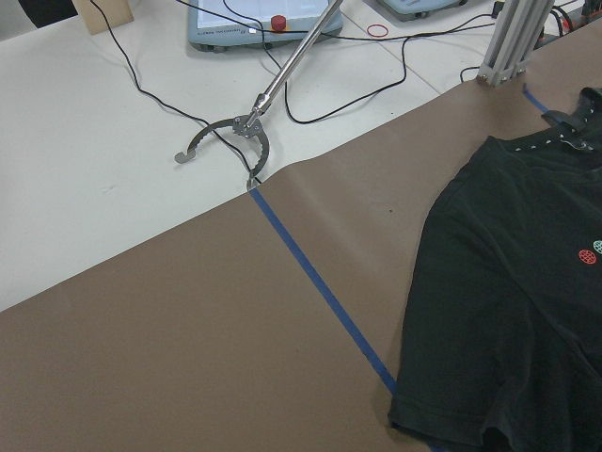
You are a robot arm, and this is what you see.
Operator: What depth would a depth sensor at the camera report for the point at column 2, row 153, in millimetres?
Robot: 713
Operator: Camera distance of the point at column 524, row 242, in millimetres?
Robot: 472
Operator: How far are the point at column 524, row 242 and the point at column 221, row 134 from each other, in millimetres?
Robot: 482
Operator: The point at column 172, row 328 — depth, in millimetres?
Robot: 438
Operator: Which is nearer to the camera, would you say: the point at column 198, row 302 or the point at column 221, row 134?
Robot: point at column 198, row 302
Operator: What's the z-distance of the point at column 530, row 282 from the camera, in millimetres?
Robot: 447
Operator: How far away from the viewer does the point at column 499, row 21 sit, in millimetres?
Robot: 551
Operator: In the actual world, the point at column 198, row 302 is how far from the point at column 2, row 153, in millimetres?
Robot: 504
